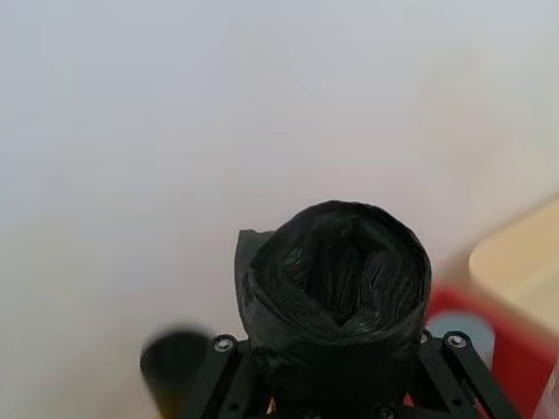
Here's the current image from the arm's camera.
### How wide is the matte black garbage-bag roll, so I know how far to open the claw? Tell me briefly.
To fit around the matte black garbage-bag roll, the fingers should spread 4.8 cm.

